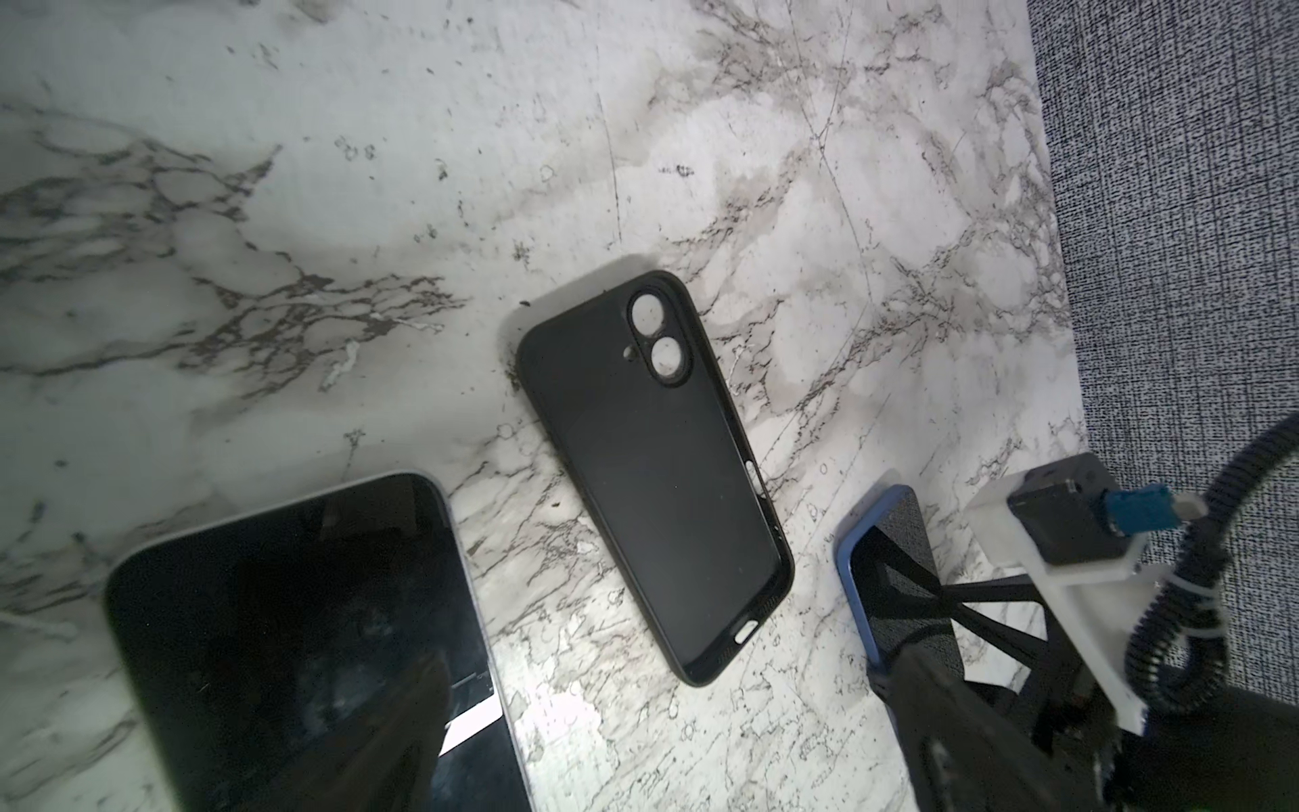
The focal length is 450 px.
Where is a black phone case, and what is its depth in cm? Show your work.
Pixel: (651, 444)
Opposite edges: (586, 301), (747, 622)
Span in the image = √((747 − 586)² + (622 − 301)²) = 359 px
Physical span ≈ 15.0 cm
Distance from the camera = focal length × physical span / span in the image = 450 × 15.0 / 359 = 18.8 cm
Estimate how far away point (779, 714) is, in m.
0.22
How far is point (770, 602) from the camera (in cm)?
21.2
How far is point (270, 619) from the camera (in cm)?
11.3
